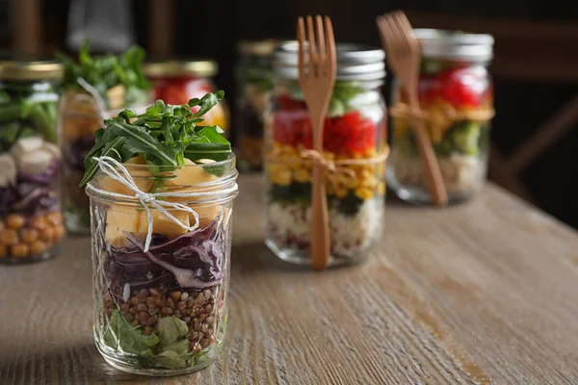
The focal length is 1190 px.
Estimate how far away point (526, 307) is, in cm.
80.0
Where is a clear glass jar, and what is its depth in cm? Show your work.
Pixel: (338, 146)
Edges: (307, 264), (338, 44)
Apparent size = sqrt((338 - 307)**2 + (264 - 44)**2) = 222 px
True size ~ 16.0 cm
Depth = focal length * true size / apparent size = 1190 * 16.0 / 222 = 85.8 cm
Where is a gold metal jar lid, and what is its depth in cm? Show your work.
Pixel: (181, 68)
Edges: (143, 68), (218, 67)
Apparent size = sqrt((218 - 143)**2 + (68 - 67)**2) = 75 px
True size ~ 6.6 cm
Depth = focal length * true size / apparent size = 1190 * 6.6 / 75 = 104.7 cm
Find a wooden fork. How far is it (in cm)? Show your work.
Pixel: (318, 110)
Edges: (316, 17), (320, 269)
Apparent size = sqrt((320 - 316)**2 + (269 - 17)**2) = 252 px
True size ~ 17.5 cm
Depth = focal length * true size / apparent size = 1190 * 17.5 / 252 = 82.6 cm
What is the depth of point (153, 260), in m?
0.662
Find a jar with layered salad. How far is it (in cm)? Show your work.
Pixel: (160, 242)
Edges: (158, 374), (162, 103)
Apparent size = sqrt((162 - 158)**2 + (374 - 103)**2) = 271 px
True size ~ 15.2 cm
Depth = focal length * true size / apparent size = 1190 * 15.2 / 271 = 66.7 cm
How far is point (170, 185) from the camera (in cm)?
66.6
